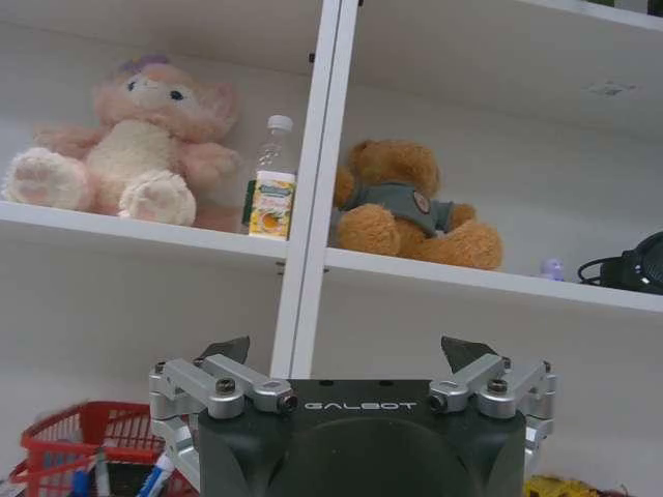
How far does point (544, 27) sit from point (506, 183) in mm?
253

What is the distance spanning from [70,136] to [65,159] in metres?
0.110

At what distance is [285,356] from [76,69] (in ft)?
1.895

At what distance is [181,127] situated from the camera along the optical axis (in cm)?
53.3

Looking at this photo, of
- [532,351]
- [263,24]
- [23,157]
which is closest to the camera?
[23,157]

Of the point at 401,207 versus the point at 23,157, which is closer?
the point at 23,157

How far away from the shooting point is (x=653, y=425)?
0.677 metres

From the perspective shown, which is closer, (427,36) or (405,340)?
(427,36)

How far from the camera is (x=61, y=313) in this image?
1.931 ft

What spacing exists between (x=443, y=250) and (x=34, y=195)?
17.36 inches

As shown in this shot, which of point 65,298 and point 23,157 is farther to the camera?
point 65,298

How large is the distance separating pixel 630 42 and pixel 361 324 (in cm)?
52.3

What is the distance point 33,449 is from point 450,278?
1.492 ft

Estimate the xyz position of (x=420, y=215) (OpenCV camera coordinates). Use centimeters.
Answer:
(12.5, -4.8, 53.7)

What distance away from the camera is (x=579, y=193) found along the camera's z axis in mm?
706

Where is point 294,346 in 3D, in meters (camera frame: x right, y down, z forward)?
(-0.030, 0.091, 0.390)

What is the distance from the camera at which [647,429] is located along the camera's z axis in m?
0.675

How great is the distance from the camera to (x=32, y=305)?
1.918 ft

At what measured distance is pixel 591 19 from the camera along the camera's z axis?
483mm

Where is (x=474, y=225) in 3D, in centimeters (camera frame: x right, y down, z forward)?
(17.7, -3.2, 47.9)

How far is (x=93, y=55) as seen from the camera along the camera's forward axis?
636 millimetres

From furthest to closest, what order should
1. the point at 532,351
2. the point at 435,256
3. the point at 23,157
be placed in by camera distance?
the point at 532,351
the point at 435,256
the point at 23,157

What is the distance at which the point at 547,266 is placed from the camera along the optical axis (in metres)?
0.528
